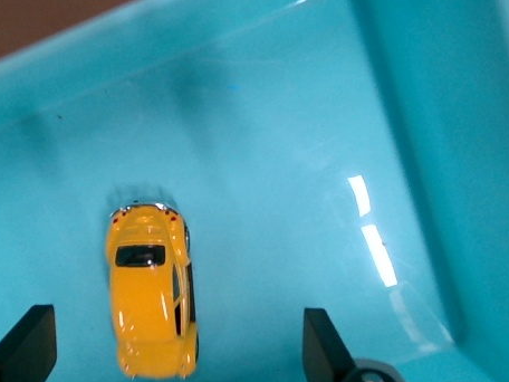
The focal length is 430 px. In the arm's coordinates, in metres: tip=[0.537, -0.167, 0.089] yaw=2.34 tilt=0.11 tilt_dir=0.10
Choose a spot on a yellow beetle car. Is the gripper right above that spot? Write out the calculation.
Yellow beetle car: at (151, 306)
Spot straight below the gripper: (201, 232)
Gap right in the image ≈ -0.024 m
Gap up in the image ≈ -0.028 m
Image right, in the arm's axes = (cos(yaw), sin(yaw)) = (cos(2.34), sin(2.34)) = (-0.696, 0.718)
Image up, in the arm's axes = (-sin(yaw), cos(yaw)) = (-0.718, -0.696)
Move = gap right * image right + gap up * image up = -0.024 * (-0.696, 0.718) + (-0.028) * (-0.718, -0.696) = (0.037, 0.002) m
Target = tip + move = (0.537, -0.167) + (0.037, 0.002) = (0.574, -0.165) m
Distance to move = sqrt(0.037^2 + 0.002^2) = 0.037 m
Lined up (within 0.02 m)? 0.037 >= 0.02, so no
